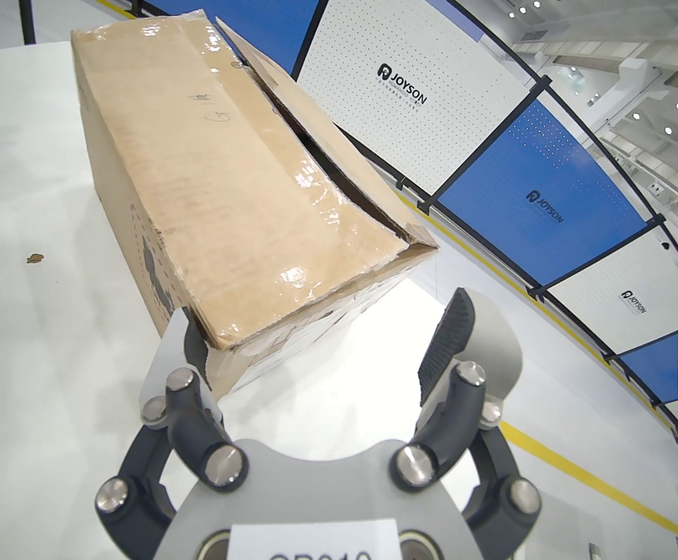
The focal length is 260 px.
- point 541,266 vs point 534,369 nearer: point 534,369
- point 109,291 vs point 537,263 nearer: point 109,291
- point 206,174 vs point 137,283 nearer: point 206,174
